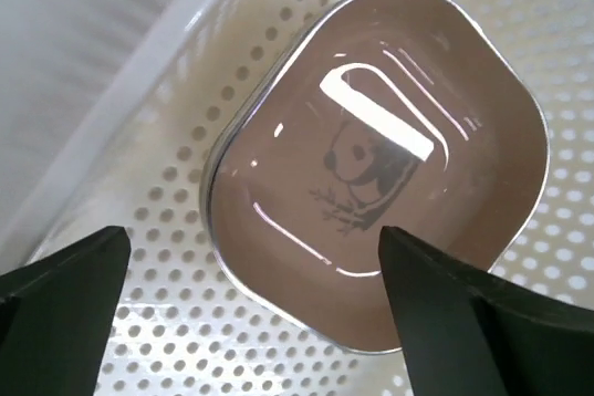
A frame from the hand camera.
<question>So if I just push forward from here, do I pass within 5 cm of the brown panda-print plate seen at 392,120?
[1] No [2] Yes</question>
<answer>1</answer>
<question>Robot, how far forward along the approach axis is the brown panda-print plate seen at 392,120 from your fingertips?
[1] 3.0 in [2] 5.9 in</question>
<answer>1</answer>
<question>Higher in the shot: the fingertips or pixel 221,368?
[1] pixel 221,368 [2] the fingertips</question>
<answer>2</answer>
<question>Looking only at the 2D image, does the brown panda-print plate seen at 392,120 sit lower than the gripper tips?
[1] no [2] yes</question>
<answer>1</answer>
